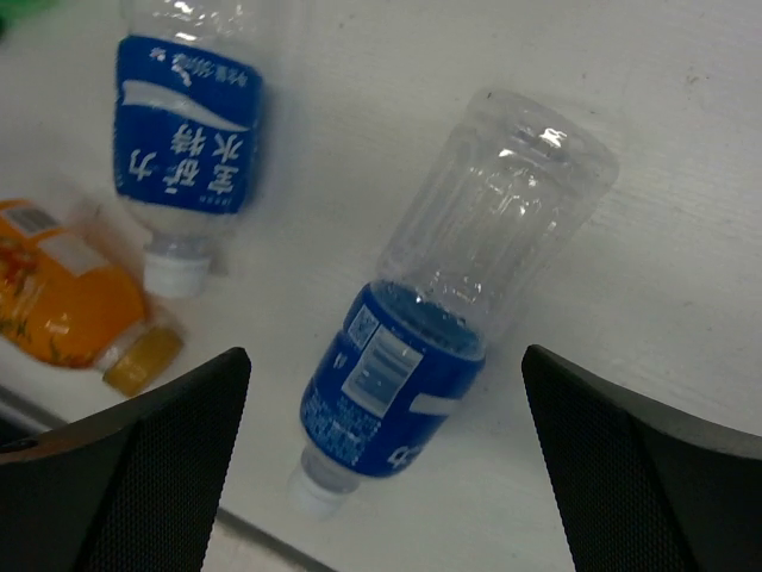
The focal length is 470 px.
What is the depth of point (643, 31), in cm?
19.8
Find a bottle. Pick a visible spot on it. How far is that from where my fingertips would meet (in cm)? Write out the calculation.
Where the fingertips would meet: at (386, 349), depth ≈ 14.9 cm
Bottle: at (517, 179), depth ≈ 21.9 cm
Forward = object depth − fingertip depth = 21.9 − 14.9 = 7.0 cm
Right of the fingertips ≈ 6.1 cm
Down from the fingertips ≈ -7.1 cm
Distance = √(forward² + right² + down²) = √(7.0² + 6.1² + (-7.1)²) = 11.7 cm
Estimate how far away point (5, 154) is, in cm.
29.6
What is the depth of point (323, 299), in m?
0.254
